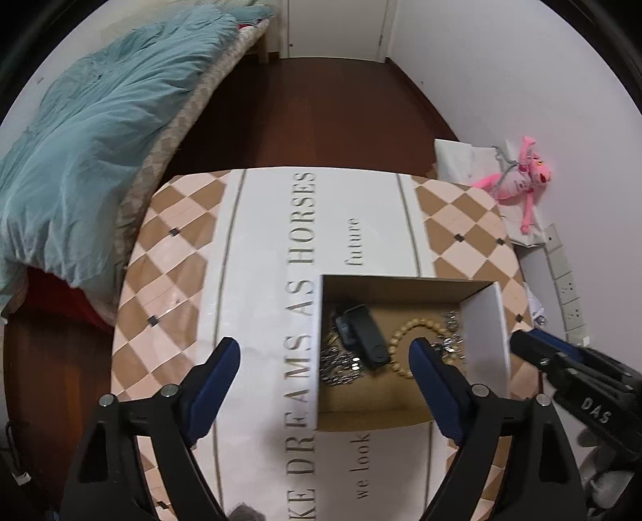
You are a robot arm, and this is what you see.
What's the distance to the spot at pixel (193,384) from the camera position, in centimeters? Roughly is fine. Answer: 7cm.
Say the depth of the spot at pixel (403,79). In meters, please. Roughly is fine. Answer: 1.38m.
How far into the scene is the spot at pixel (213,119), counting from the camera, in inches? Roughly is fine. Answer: 42in.
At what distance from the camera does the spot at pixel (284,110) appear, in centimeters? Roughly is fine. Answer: 111cm.
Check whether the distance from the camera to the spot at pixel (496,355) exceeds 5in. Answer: Yes.
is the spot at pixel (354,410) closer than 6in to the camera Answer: No.
